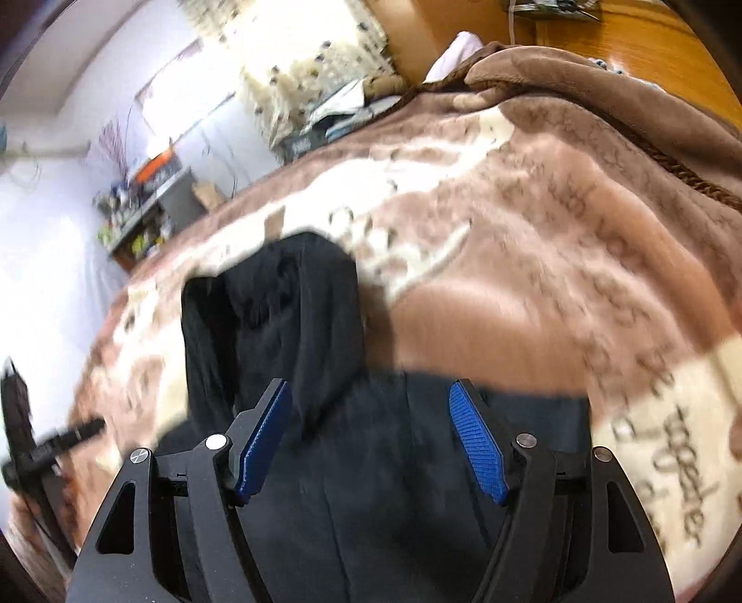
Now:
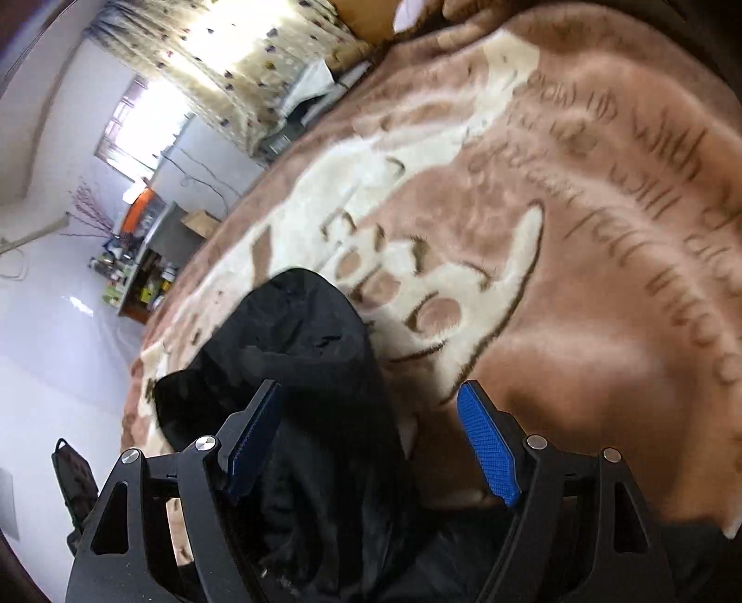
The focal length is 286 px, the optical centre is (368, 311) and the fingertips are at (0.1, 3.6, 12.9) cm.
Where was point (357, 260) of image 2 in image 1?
[350, 238]
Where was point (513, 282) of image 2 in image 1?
[442, 258]
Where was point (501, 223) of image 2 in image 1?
[445, 229]
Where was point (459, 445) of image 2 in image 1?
[388, 334]
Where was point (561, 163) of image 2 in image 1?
[494, 201]
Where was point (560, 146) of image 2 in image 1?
[498, 192]
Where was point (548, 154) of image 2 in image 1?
[488, 195]
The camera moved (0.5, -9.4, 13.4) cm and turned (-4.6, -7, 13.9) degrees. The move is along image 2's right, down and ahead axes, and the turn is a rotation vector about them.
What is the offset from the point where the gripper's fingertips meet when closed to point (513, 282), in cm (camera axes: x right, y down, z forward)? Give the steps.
Match in image 1: (442, 258)
Lens distortion: small
Corrected for the turn = (442, 258) rotated by (4.6, 7, -13.9) degrees = (463, 210)
Shift in y = 210 − 282 = -72 px
Pixels from centre = 210 − 311 = -101 px
Depth = (focal length × move down − pixels from centre × move ahead) / shift = (286 × (-9.4) − (-101) × 13.4) / (-72) = (-2688.4 − (-1353.4)) / (-72) = -1335 / (-72) = 18.5 cm
Right of the camera ≈ 10.3 cm
Down from the camera ≈ -2.1 cm
From the fingertips = (right, down, depth) − fingertips = (10.3, -2.1, 18.5) − (0.1, 3.6, 12.9) = (10.2, -5.7, 5.6) cm
Would the fingertips close on that exact spot? no
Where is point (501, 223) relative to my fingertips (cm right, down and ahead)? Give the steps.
Match in image 1: (445, 229)
Lens distortion: large, but it mostly cancels out here
Corrected for the turn = (445, 229) rotated by (4.6, 7, -13.9) degrees = (460, 178)
Shift in y = 178 − 223 = -45 px
Pixels from centre = 178 − 311 = -133 px
Depth = (focal length × move down − pixels from centre × move ahead) / shift = (286 × (-9.4) − (-133) × 13.4) / (-45) = (-2688.4 − (-1782.2)) / (-45) = -906.2 / (-45) = 20.1 cm
Right of the camera ≈ 10.4 cm
Down from the camera ≈ -7.0 cm
From the fingertips = (right, down, depth) − fingertips = (10.4, -7.0, 20.1) − (0.1, 3.6, 12.9) = (10.3, -10.6, 7.2) cm
Would the fingertips close on that exact spot? no
